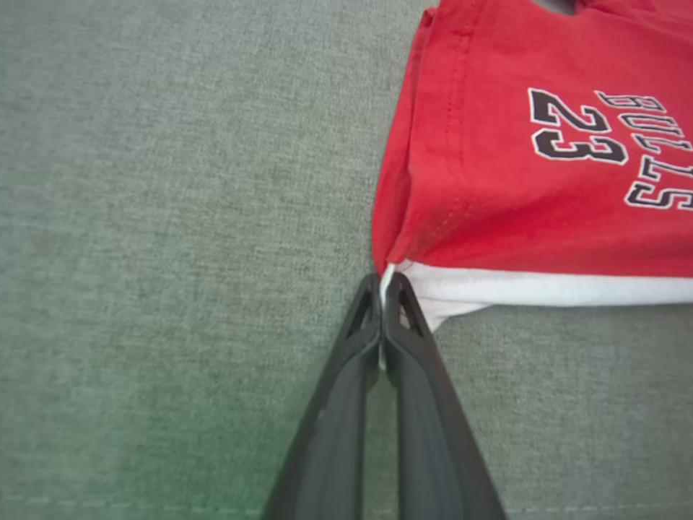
- camera range to the surface at [240, 179]: 10.9 cm
- the surface at [43, 457] depth: 8.0 cm
- the surface at [181, 462] camera distance: 8.3 cm
- viewer distance to the surface at [325, 302]: 9.8 cm
- camera-to-surface at [557, 489] distance: 9.1 cm
- camera range to the surface at [520, 136]: 12.2 cm
